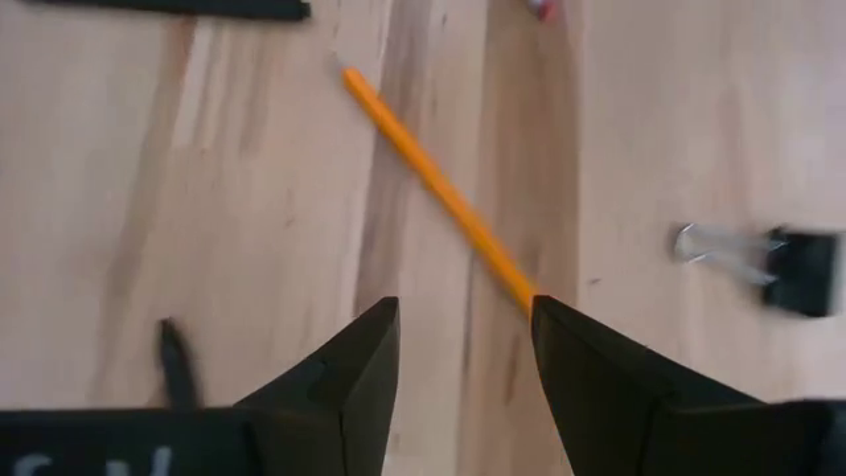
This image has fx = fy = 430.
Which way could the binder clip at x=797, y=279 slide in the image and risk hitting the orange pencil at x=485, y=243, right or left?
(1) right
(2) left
(2)

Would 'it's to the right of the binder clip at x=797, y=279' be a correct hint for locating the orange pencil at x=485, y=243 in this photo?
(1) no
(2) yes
(1)

